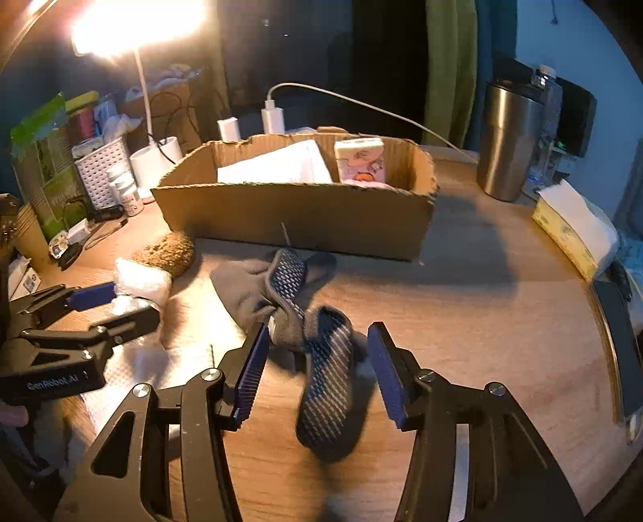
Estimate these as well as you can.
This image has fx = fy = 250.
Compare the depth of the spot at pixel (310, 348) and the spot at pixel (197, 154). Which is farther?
spot at pixel (197, 154)
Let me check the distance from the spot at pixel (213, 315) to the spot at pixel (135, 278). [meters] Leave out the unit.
0.069
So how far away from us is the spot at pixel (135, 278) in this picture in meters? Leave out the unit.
0.149
